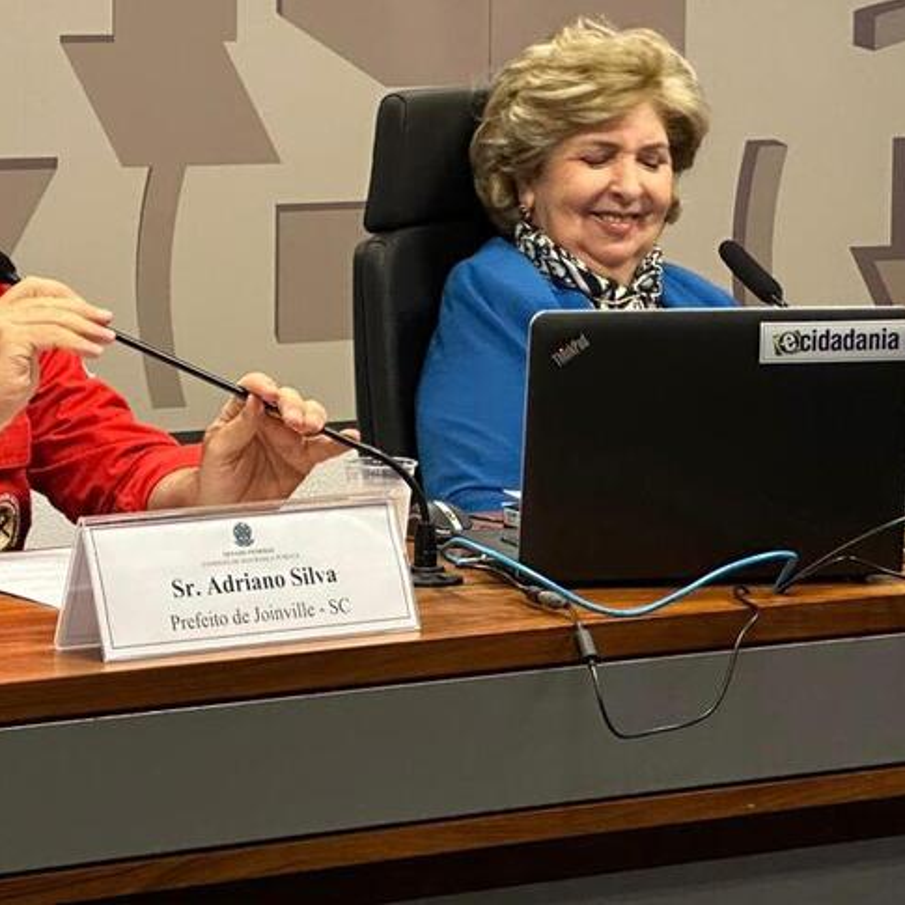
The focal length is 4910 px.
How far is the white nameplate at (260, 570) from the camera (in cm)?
356.2
